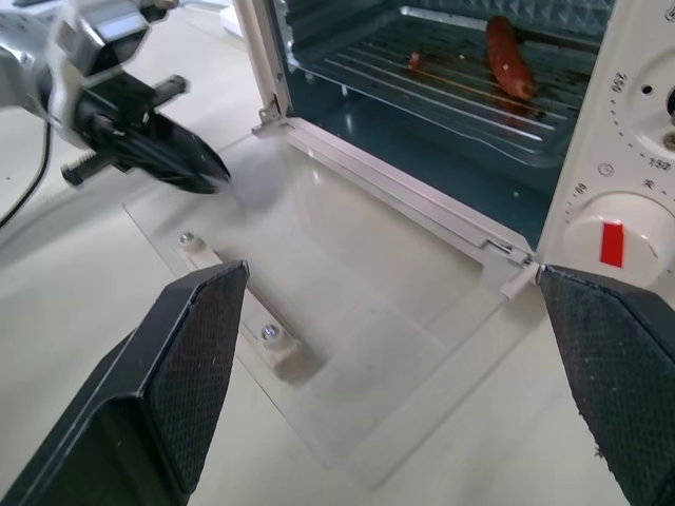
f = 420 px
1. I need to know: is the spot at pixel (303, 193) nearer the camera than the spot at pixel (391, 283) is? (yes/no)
no
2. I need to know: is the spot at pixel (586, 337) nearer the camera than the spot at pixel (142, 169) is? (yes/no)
yes
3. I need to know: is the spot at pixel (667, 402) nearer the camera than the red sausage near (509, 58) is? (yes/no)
yes
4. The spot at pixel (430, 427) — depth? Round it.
21 cm
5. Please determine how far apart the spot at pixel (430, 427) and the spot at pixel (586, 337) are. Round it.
14 cm
